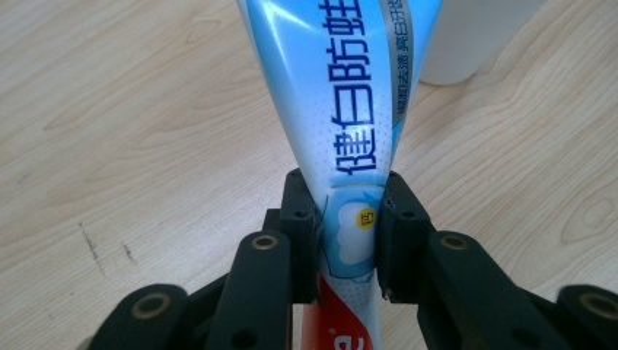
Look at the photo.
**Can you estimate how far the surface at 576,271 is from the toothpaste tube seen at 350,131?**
0.21 m.

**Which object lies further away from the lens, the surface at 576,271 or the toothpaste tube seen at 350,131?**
The surface at 576,271.

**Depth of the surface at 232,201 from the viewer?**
0.22 m.

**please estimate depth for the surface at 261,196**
0.22 m.

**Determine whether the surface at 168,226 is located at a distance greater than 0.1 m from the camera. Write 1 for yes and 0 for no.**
1

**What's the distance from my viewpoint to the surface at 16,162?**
0.23 m.

